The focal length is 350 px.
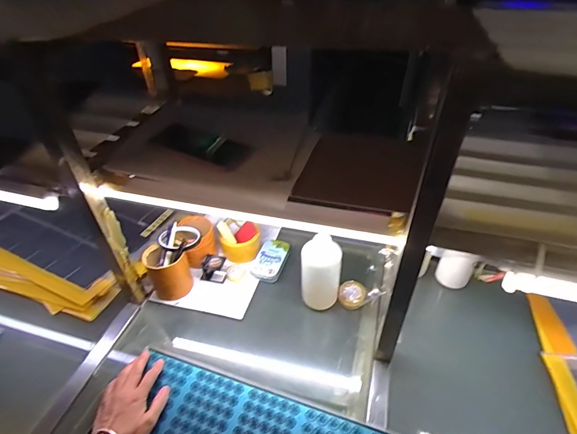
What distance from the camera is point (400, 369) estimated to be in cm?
81.5

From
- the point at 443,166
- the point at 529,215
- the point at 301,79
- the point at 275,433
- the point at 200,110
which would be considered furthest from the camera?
the point at 301,79

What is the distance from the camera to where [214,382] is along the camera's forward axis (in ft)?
2.00

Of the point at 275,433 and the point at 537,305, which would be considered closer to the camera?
the point at 275,433

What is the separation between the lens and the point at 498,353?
2.524 ft

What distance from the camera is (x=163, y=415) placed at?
573 mm

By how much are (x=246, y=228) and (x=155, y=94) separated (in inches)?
13.99

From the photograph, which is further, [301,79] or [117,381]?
[301,79]

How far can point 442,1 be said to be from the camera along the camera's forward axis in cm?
166.8

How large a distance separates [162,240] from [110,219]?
14.7 cm

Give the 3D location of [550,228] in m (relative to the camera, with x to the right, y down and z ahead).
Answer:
(0.320, 0.014, 0.427)

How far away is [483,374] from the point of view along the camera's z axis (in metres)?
0.78

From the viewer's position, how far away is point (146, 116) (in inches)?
28.41

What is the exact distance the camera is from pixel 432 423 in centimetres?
78.7

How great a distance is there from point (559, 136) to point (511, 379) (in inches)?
46.00

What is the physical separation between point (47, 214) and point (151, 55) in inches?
26.24

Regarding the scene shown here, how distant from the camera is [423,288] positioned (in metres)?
0.80

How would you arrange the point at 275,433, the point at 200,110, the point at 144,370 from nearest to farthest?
1. the point at 275,433
2. the point at 144,370
3. the point at 200,110

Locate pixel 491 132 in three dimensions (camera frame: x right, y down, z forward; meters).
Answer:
(0.889, -0.371, 1.534)

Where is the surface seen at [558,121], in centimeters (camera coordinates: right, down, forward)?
(110.6, -39.0, 143.3)

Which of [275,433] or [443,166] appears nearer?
[443,166]

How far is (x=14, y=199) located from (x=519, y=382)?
3.472 ft

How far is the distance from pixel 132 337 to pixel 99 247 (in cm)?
28.3
